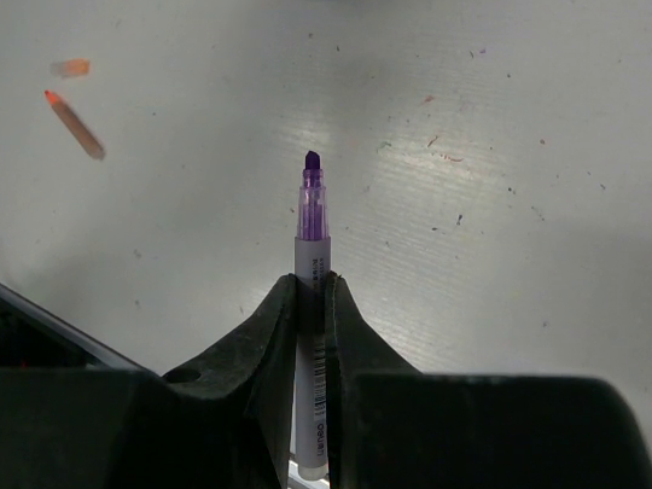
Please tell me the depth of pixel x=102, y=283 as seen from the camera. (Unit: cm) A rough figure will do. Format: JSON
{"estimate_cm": 42}

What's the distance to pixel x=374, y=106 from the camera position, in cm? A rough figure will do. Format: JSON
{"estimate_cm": 31}

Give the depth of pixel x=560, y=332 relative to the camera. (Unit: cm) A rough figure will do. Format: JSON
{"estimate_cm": 26}

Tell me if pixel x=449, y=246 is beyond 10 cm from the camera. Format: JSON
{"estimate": true}

